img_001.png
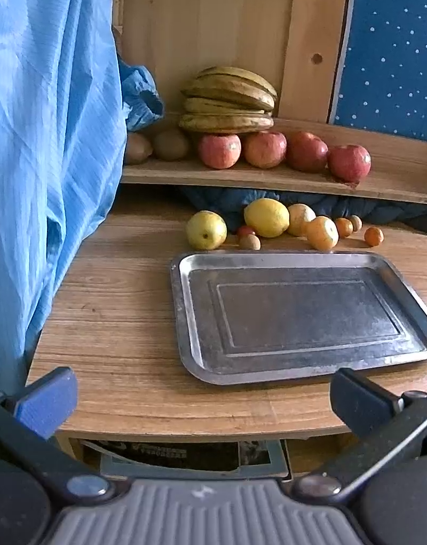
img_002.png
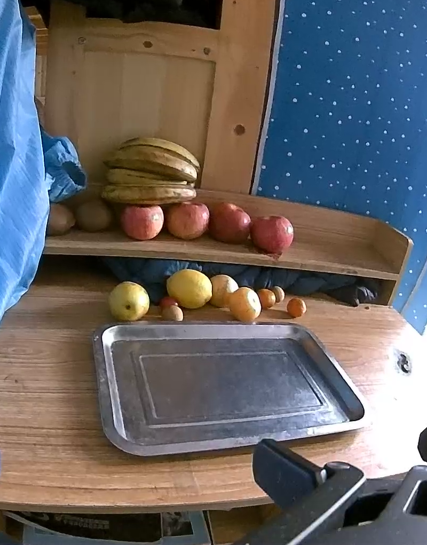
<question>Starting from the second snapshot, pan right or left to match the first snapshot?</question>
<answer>left</answer>
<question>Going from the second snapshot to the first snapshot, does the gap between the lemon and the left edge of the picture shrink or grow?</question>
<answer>grow</answer>
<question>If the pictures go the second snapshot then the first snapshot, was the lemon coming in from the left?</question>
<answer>yes</answer>
